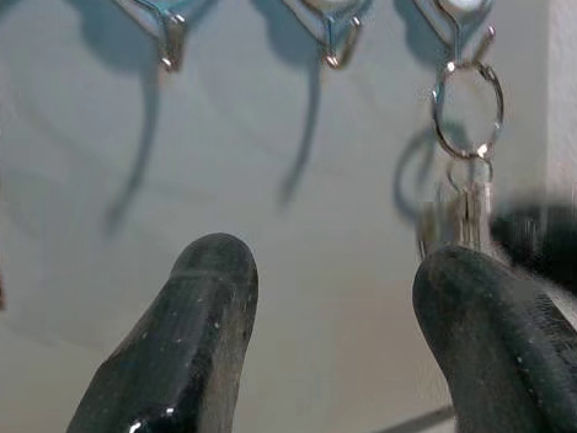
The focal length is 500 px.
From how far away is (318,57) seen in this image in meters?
0.18

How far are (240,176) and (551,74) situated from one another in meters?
0.17

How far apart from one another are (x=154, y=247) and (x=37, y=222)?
3.6cm

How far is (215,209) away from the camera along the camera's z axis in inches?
6.90

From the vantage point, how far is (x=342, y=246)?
7.79 inches

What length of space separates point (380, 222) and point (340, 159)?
3.2 cm

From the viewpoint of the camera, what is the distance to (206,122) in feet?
0.56

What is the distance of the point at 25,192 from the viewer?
0.15m

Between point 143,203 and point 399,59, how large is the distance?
113 millimetres

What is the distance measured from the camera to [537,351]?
6.4 cm

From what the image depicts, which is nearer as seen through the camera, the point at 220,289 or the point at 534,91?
the point at 220,289

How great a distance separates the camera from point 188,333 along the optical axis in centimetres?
6.6

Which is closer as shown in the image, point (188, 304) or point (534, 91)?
point (188, 304)

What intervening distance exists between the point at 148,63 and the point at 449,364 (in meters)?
0.13

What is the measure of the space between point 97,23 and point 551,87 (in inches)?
8.11

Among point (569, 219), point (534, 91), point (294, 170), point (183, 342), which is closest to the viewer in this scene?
point (183, 342)

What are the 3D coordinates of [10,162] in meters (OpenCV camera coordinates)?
(-0.081, -0.016, 0.147)

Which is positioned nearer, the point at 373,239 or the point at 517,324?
the point at 517,324

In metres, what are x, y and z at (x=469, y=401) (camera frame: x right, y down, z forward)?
(0.029, 0.030, 0.080)

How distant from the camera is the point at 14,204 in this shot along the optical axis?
0.488ft

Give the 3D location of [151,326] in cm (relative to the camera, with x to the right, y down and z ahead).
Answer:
(-1.9, 1.5, 6.9)

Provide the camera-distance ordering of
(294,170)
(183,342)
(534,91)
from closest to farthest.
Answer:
(183,342)
(294,170)
(534,91)

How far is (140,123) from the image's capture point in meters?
0.16
